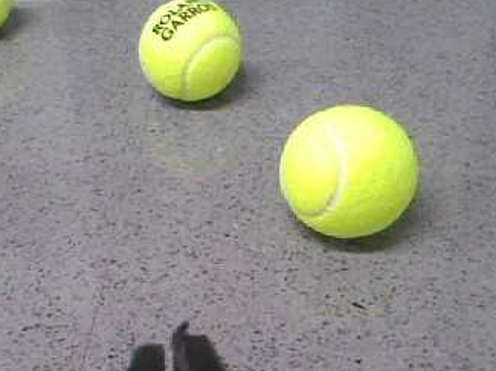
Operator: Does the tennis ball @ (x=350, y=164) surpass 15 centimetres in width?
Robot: No.
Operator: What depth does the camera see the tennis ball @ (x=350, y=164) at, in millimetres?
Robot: 350 millimetres.
